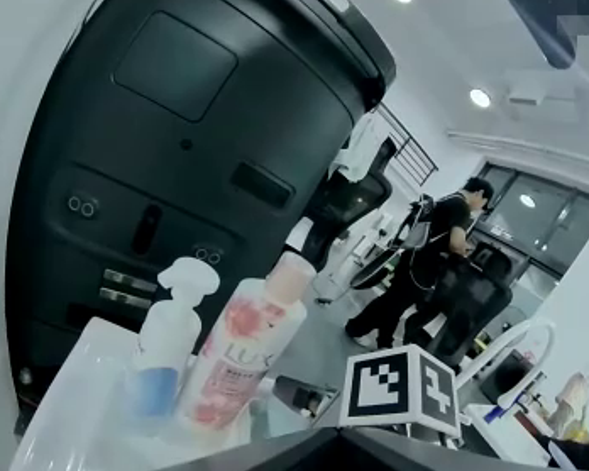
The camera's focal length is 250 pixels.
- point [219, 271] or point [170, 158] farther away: point [219, 271]
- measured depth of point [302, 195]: 531 mm
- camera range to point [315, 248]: 1294 mm
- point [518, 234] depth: 4037 mm
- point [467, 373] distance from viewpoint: 274 mm
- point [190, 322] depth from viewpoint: 203 mm
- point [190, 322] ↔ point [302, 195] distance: 375 mm
